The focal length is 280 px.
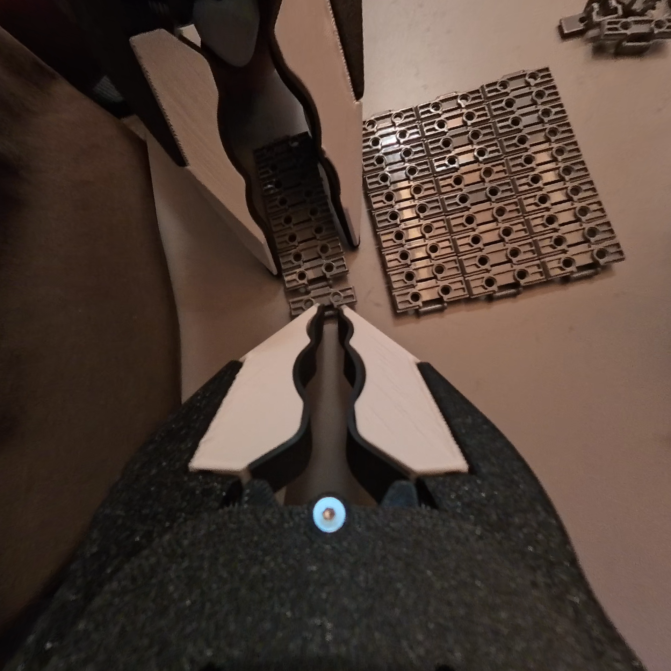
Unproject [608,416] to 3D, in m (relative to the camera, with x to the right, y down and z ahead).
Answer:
(0.134, 0.040, 0.138)

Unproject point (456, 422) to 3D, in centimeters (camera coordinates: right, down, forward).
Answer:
(3.2, 2.3, 7.5)

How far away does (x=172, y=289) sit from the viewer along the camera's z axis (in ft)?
0.587

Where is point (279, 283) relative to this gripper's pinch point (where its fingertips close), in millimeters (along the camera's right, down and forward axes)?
(-34, -17, 17)

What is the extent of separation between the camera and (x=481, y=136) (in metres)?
0.159

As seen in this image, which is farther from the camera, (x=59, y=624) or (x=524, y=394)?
(x=524, y=394)

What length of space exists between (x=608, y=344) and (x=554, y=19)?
7.80 inches

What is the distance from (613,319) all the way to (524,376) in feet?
0.175

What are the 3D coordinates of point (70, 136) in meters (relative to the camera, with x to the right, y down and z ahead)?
(-0.168, -0.126, 0.178)

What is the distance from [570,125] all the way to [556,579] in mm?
208

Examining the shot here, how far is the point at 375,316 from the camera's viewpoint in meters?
0.160

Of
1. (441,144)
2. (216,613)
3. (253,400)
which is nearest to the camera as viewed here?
(216,613)

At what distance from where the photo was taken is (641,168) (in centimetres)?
15.2

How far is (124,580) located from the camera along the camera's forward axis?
0.144 feet

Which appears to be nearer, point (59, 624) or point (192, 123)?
point (59, 624)

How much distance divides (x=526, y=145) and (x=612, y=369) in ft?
0.414

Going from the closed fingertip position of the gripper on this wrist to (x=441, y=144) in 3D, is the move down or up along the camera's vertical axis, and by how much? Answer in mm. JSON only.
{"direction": "up", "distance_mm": 95}

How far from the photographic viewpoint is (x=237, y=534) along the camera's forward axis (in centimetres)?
4.9

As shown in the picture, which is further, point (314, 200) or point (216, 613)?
point (314, 200)

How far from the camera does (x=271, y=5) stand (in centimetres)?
11.9

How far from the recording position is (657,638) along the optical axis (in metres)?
0.123

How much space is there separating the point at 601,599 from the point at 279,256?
0.230m

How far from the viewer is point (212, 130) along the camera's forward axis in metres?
0.117

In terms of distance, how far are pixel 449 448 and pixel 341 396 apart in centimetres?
9.1

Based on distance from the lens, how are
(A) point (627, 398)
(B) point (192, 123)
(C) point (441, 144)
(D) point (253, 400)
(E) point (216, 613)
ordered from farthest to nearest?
(C) point (441, 144), (A) point (627, 398), (B) point (192, 123), (D) point (253, 400), (E) point (216, 613)

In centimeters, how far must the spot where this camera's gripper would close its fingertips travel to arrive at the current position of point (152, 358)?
10.9

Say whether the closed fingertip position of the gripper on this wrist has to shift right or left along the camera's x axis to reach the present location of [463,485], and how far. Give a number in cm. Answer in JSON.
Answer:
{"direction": "right", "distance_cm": 2.8}
